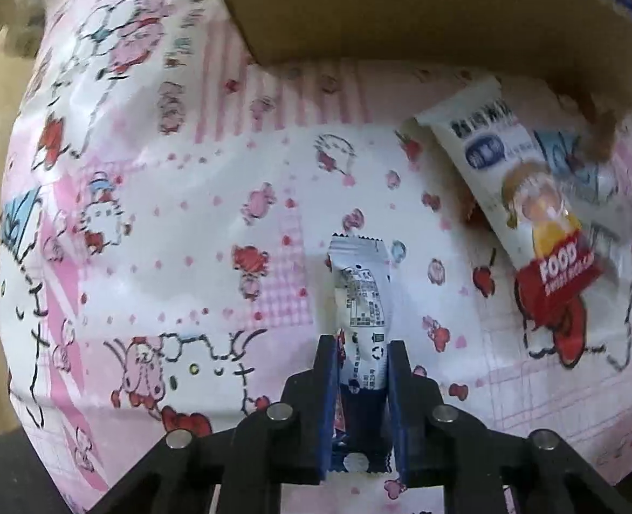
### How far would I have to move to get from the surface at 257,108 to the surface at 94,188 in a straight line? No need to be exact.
4 inches

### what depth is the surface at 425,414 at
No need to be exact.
3 inches

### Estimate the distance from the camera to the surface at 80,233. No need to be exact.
5 inches

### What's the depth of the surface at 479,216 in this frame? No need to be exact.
5 inches

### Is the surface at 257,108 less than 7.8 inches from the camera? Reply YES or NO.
YES

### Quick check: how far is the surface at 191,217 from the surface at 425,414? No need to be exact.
5 inches

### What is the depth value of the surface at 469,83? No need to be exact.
6 inches

